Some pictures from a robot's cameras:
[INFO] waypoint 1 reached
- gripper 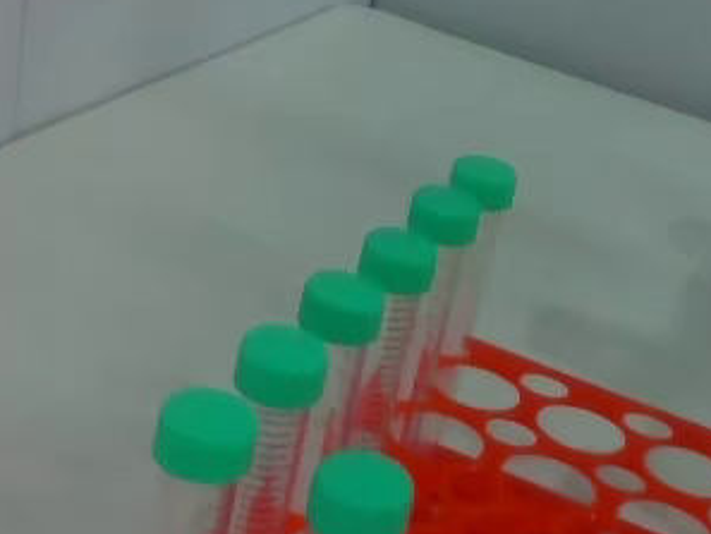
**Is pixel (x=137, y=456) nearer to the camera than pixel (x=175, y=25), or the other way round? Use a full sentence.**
Of pixel (x=175, y=25) and pixel (x=137, y=456), nearest the camera position is pixel (x=137, y=456).

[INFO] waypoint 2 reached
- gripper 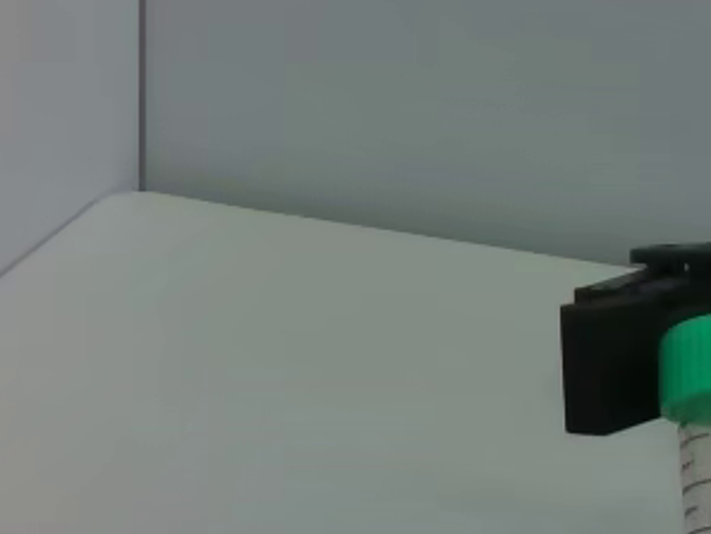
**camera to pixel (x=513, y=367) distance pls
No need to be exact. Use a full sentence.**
Measured from the camera, pixel (x=513, y=367) is 65 cm away.

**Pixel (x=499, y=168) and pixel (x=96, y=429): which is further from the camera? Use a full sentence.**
Ranking pixel (x=499, y=168) and pixel (x=96, y=429) by depth, the farther comes out as pixel (x=499, y=168).

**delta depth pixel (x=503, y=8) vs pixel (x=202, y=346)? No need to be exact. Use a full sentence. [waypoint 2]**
The distance from the camera to pixel (x=503, y=8) exceeds that to pixel (x=202, y=346) by 10 cm.

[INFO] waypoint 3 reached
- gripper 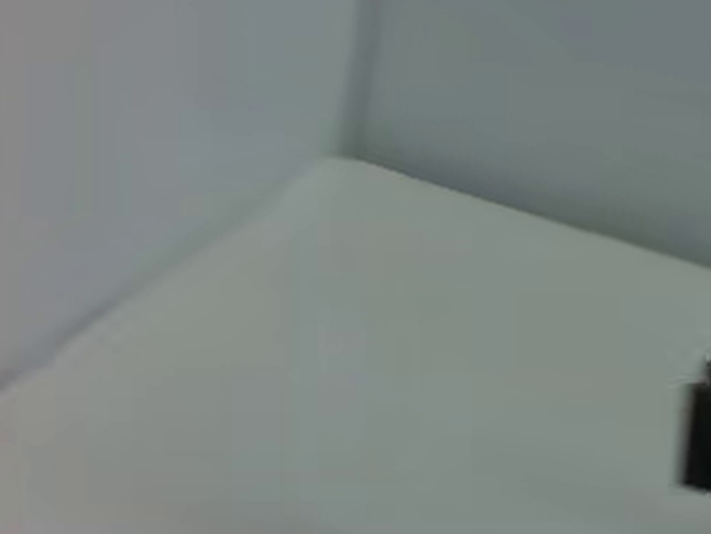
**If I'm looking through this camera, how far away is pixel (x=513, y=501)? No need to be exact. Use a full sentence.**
In camera coordinates, pixel (x=513, y=501) has a depth of 60 cm.

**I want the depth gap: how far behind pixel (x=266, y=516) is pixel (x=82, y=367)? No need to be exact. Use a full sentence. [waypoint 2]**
Seen from the camera, pixel (x=82, y=367) lies further off than pixel (x=266, y=516) by about 9 cm.

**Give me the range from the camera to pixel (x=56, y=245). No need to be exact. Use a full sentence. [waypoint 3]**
The distance between the lens and pixel (x=56, y=245) is 62 cm.

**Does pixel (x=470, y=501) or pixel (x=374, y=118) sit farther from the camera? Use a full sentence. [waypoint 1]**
Of the pair pixel (x=470, y=501) and pixel (x=374, y=118), the one farther out is pixel (x=374, y=118).

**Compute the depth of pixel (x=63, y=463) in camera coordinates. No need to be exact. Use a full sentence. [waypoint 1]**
The z-distance from the camera to pixel (x=63, y=463) is 47 cm.

